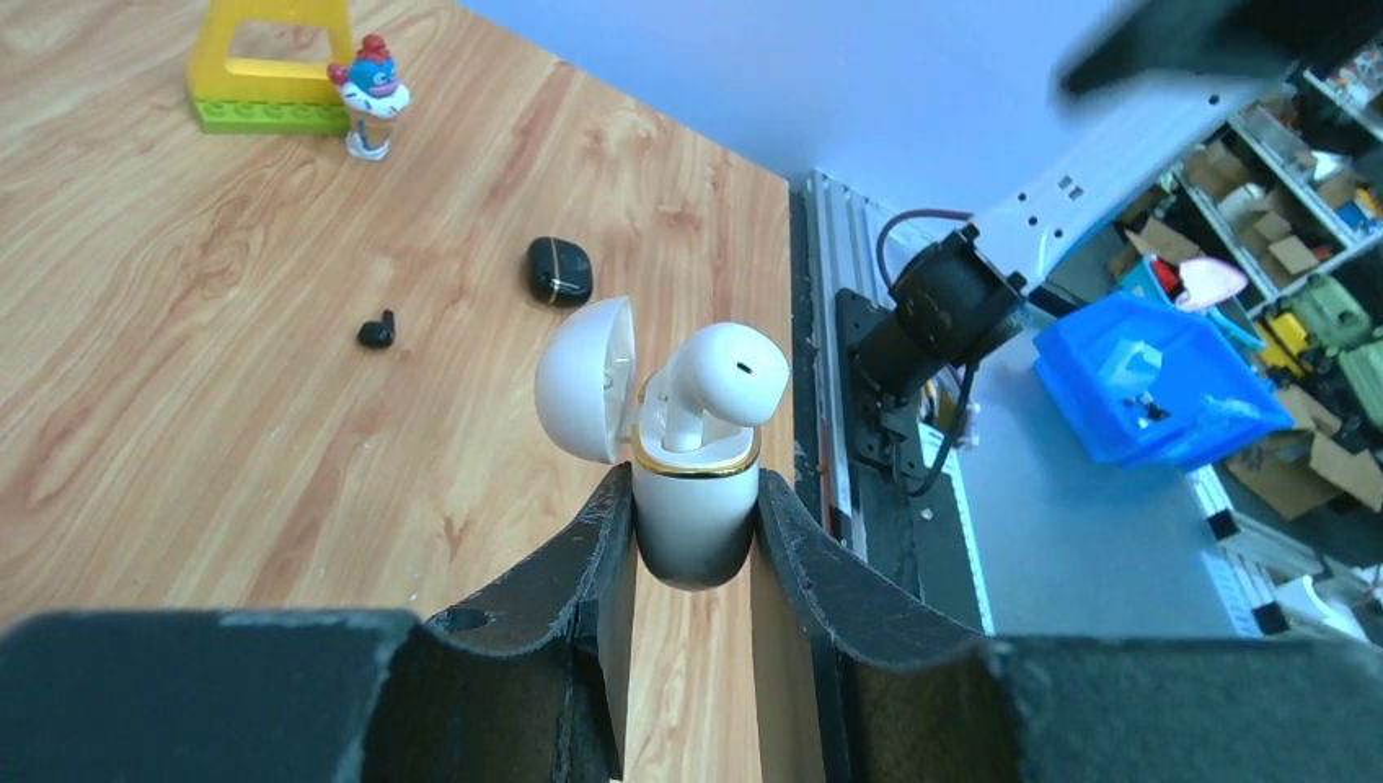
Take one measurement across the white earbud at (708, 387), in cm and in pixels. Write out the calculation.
Physical size ≈ 2.0 cm
Endpoints: (664, 387), (785, 387)
Apparent size = 785 - 664 = 121 px
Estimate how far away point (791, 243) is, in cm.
71.6
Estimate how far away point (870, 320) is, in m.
0.648
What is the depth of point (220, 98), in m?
0.420
